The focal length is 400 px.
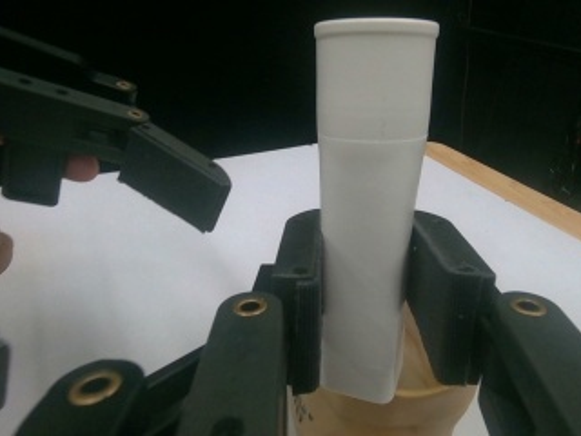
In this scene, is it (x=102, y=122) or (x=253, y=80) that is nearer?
(x=102, y=122)

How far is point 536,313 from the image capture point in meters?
0.063

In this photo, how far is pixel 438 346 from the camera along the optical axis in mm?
74

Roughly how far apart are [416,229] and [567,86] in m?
1.482

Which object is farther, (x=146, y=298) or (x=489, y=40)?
(x=489, y=40)

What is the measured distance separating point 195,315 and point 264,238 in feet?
0.296

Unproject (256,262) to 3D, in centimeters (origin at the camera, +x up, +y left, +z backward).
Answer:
(-3.2, 2.4, -29.0)

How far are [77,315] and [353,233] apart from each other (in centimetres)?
21.5

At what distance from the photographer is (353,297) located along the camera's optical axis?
90 mm

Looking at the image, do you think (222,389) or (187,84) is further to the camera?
(187,84)

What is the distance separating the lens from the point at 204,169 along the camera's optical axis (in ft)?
0.470

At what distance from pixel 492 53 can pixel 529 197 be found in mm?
1004

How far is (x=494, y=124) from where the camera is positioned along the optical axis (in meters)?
1.324

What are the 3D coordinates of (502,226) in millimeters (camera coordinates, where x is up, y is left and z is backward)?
(-8, -197, -351)

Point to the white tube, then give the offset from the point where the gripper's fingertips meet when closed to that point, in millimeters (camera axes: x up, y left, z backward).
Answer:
(374, 198), offset (10, 1, 31)

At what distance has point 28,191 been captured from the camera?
154 mm

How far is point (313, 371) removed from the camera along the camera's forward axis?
7.5cm

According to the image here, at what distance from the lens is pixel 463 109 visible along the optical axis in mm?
1325
